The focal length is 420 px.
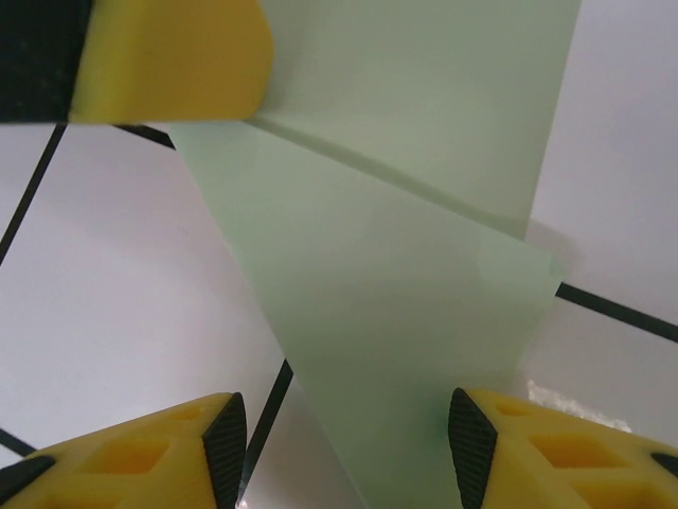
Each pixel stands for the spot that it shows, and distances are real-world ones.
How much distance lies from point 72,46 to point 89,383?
0.10 meters

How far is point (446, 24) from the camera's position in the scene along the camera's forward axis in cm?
12.0

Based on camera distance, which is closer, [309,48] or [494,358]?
[494,358]

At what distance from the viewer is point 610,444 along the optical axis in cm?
6.5

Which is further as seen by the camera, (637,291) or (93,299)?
(93,299)

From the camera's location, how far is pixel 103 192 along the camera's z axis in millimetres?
129

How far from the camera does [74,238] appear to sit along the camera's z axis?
12.8 cm

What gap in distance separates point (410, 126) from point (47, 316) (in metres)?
0.12

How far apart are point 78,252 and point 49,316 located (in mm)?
21

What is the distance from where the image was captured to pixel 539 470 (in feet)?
0.19

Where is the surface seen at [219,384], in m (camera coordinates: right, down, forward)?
(-0.033, 0.035, 0.116)

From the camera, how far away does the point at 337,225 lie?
11.5cm

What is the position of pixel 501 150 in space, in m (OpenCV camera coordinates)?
(0.044, -0.029, 0.113)

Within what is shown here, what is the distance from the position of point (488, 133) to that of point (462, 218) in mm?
26

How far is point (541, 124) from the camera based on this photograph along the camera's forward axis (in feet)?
0.37

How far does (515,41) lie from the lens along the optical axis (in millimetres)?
116

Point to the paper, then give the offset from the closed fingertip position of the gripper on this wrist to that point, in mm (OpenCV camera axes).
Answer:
(403, 297), offset (15, -24, 16)
